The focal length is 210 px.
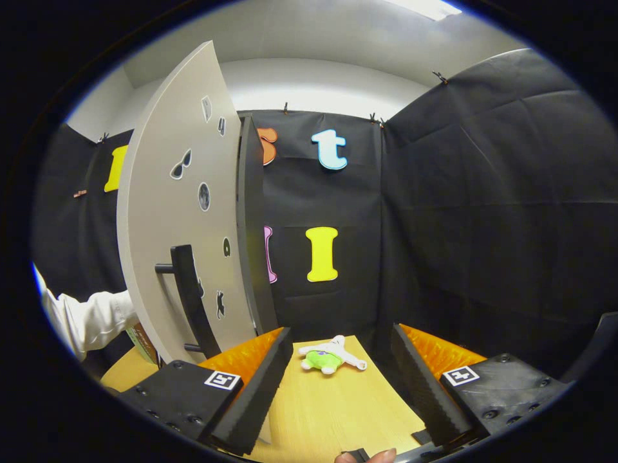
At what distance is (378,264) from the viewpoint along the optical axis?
67.5 centimetres

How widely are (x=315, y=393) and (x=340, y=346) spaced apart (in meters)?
0.148

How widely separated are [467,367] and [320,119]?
0.787 m

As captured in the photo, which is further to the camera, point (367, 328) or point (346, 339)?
point (367, 328)

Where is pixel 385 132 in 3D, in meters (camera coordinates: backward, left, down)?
(-0.639, -0.267, -0.414)

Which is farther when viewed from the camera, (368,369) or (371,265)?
(371,265)

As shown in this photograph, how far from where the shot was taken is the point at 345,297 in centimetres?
65.8

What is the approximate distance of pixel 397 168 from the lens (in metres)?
0.587

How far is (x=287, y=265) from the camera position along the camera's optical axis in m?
0.625

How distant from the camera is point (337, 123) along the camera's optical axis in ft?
2.126

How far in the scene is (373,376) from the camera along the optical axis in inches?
11.48

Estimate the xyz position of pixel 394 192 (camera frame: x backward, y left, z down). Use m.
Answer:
(-0.602, -0.268, -0.142)

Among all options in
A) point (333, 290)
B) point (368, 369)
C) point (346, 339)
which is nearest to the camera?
point (368, 369)

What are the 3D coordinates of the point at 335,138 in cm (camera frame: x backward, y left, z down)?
(-63.9, -7.9, -36.1)

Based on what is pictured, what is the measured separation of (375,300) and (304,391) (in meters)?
0.482

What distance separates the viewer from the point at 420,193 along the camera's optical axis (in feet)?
1.624

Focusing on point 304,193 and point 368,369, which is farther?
point 304,193

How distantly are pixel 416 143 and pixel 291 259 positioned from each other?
543mm

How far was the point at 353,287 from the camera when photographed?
0.662 metres

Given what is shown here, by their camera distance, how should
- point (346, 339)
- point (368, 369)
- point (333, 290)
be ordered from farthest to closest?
point (333, 290)
point (346, 339)
point (368, 369)

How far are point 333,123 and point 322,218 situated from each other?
39.3 cm

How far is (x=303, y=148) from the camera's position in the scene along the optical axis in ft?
2.061

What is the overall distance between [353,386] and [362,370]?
2.19 inches
